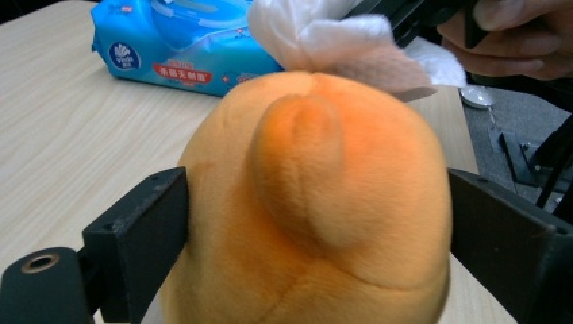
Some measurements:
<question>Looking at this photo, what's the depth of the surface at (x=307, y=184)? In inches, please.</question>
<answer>2.6 inches</answer>
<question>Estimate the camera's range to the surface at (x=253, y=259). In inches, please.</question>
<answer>2.8 inches</answer>
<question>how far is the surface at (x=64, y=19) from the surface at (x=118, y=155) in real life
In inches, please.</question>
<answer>12.8 inches</answer>
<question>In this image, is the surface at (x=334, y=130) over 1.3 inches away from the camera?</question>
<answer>yes</answer>
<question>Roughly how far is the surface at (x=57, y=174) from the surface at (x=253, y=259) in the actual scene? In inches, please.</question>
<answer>8.9 inches</answer>
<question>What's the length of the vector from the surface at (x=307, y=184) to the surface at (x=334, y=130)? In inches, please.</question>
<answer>0.6 inches</answer>
